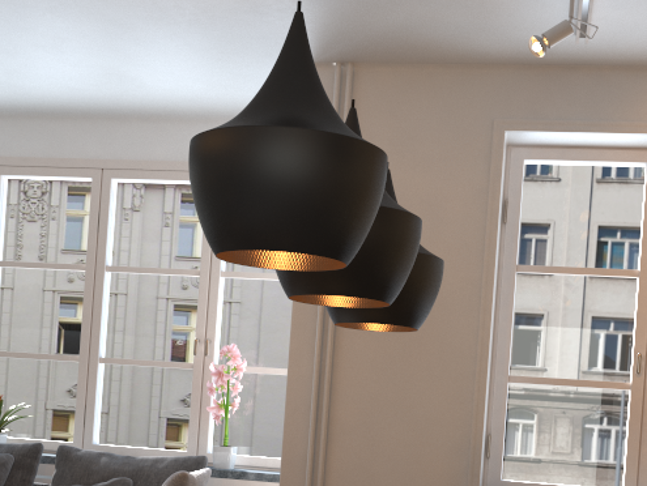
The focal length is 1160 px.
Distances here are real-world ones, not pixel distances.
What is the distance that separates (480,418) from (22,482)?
2.43m

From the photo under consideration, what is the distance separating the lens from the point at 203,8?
5.06 metres

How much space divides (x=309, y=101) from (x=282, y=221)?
0.27 m

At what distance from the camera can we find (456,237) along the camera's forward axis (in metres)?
5.41

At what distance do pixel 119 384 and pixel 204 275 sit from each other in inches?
2257

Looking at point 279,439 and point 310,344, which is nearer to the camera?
point 310,344

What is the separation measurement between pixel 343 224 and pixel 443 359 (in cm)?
312

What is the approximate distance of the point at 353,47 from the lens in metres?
5.41

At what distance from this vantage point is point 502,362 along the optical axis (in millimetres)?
5507

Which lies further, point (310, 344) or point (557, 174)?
point (557, 174)

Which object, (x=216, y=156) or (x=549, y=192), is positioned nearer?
(x=216, y=156)

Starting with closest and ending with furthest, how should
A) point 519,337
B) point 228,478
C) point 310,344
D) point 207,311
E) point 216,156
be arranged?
point 216,156, point 310,344, point 228,478, point 207,311, point 519,337

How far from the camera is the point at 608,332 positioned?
5468 centimetres

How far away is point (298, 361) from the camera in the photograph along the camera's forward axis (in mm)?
5454

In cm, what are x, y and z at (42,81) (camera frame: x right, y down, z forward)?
(-148, -84, 631)

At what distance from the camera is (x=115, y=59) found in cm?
584

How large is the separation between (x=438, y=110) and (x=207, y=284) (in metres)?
1.80

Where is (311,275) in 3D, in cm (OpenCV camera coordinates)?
(-3, 8, 296)

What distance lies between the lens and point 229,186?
228 centimetres

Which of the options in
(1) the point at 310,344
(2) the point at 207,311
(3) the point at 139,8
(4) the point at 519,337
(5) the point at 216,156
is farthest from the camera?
(4) the point at 519,337

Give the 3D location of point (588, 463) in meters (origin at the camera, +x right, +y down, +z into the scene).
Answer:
(12.49, 10.27, 53.48)

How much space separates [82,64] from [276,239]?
394 centimetres

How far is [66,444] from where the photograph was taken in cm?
659
